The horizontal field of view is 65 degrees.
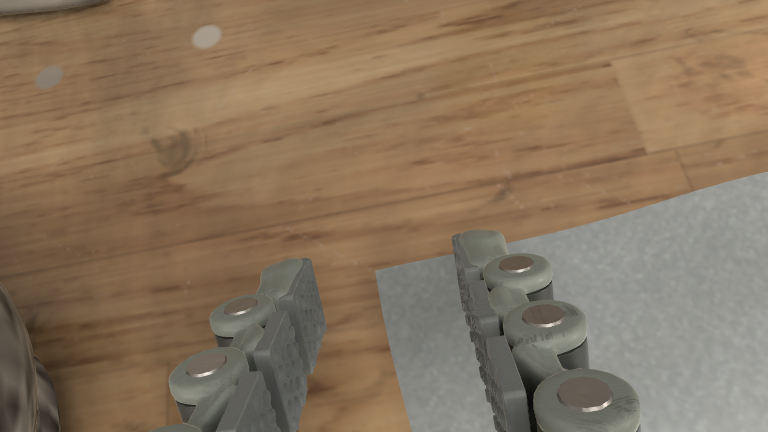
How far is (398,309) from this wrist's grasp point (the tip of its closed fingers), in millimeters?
47

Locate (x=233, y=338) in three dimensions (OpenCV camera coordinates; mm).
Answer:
(-33, 26, 131)

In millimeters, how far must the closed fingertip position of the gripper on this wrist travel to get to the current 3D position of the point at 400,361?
45

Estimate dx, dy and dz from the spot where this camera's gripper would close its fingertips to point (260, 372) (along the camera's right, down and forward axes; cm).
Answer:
(-2.4, 0.5, -3.5)

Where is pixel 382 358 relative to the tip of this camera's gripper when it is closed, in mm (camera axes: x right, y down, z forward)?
(-1, 20, 42)

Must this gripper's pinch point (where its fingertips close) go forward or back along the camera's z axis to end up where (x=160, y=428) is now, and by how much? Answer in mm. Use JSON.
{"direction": "back", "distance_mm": 48}

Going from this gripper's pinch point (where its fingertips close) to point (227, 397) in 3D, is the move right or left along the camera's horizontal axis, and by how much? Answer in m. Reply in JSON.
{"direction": "left", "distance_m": 0.028}

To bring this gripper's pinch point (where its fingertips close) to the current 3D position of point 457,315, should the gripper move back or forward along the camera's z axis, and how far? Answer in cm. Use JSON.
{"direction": "forward", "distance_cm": 4.4}

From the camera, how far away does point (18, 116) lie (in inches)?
10.10

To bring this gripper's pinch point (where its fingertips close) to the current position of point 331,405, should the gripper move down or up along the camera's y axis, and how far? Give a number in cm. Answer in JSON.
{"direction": "down", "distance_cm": 3.4}

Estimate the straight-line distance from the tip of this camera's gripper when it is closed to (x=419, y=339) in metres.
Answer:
0.045

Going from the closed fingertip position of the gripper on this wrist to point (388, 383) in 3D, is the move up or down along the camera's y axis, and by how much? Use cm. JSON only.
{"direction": "down", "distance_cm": 2.7}

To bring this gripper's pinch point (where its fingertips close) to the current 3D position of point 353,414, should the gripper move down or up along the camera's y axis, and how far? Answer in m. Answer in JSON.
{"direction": "down", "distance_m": 0.036}

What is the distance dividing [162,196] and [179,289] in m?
0.040

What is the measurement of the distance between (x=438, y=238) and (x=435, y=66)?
2.90 inches

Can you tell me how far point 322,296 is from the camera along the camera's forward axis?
202 mm

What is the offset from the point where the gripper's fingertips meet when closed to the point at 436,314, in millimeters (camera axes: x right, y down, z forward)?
(16, 7, 45)

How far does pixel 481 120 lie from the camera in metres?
0.223

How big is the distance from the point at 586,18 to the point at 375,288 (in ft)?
0.445

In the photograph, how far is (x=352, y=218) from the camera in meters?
0.213
